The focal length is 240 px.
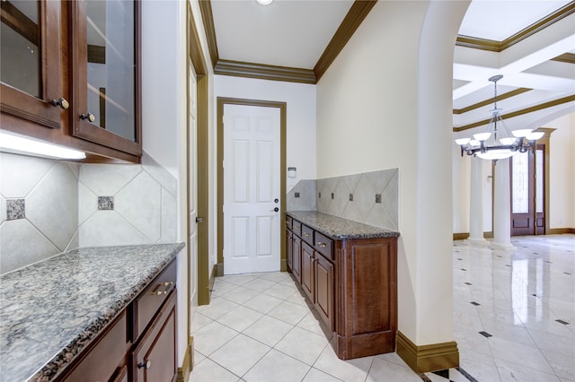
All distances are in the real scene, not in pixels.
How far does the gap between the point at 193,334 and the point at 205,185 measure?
1437 mm

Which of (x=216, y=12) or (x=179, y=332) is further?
(x=216, y=12)

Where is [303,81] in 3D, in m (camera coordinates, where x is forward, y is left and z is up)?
(3.68, -0.24, 1.67)

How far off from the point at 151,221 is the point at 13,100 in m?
0.89

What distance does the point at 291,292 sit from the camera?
2.87 metres

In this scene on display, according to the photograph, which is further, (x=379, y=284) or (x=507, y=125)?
(x=507, y=125)

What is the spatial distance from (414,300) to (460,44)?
310cm

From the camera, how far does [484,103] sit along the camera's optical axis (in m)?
4.79

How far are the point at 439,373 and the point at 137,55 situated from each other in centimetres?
273

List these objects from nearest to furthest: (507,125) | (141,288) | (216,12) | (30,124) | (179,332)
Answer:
1. (30,124)
2. (141,288)
3. (179,332)
4. (216,12)
5. (507,125)

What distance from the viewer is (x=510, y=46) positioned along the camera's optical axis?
293cm

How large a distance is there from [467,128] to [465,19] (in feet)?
12.7

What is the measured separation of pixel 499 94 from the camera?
4.47 m

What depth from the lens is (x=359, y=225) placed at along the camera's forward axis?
2184mm

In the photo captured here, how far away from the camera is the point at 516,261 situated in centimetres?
417

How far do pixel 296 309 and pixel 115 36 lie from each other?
8.30 ft

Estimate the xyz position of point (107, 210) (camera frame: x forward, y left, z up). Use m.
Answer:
(1.37, 1.02, -0.11)

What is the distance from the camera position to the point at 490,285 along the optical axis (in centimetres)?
309

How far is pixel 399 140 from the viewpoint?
1.83 metres

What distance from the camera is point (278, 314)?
238 centimetres

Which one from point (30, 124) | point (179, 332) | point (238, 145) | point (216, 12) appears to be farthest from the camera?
point (238, 145)

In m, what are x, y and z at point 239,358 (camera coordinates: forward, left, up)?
(1.77, 0.35, -1.23)

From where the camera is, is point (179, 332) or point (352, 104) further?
point (352, 104)
